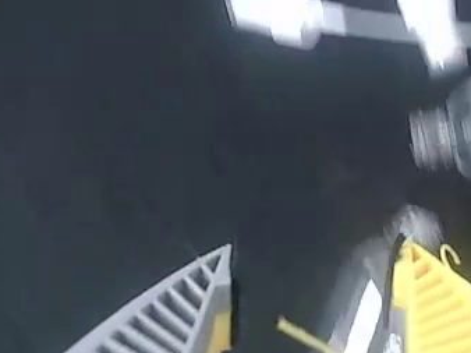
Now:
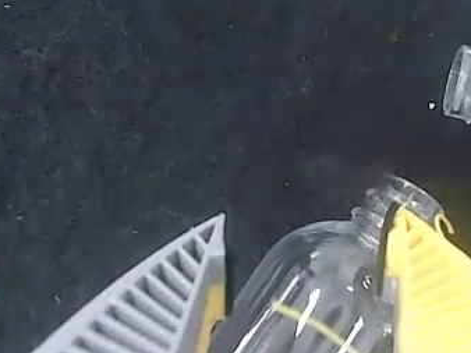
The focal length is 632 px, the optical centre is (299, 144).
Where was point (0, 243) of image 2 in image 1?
hidden
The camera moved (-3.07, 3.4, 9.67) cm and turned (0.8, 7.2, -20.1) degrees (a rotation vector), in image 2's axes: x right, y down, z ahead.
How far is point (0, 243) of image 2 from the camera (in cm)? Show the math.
Match in image 1: hidden, so can't triangulate
Estimated depth ~ 17.3 cm
